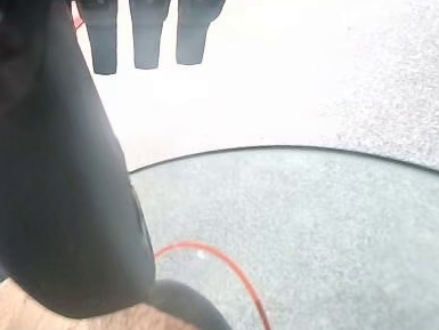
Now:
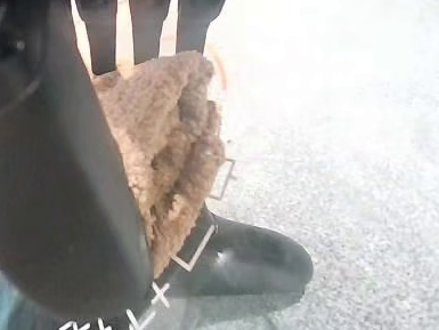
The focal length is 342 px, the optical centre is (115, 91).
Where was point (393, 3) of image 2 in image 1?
[427, 105]
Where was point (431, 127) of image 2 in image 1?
out of view
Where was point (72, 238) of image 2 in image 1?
on the gripper
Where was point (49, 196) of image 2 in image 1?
on the gripper
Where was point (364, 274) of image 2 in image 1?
out of view
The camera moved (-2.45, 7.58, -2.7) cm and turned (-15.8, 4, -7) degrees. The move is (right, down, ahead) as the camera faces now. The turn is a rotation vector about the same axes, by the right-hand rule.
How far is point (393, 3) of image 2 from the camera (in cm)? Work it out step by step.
Match in image 1: (427, 105)
Lens distortion: small
Without the rotation = (427, 105) rotated by (15.8, -4, 7) degrees = (391, 47)
Disparity in y = 47 − 3 = 44 px
Pixels from centre = 47 − 91 = -44 px
Depth = (focal length × move down − pixels from centre × move ahead) / disparity = (342 × 7.58 − (-44) × (-2.7)) / 44 = (2592.36 − 118.8) / 44 = 2473.56 / 44 = 56.2 cm
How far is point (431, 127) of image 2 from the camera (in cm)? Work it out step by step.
Match in image 1: out of view, so can't triangulate
Depth by eye ≈ 43.6 cm
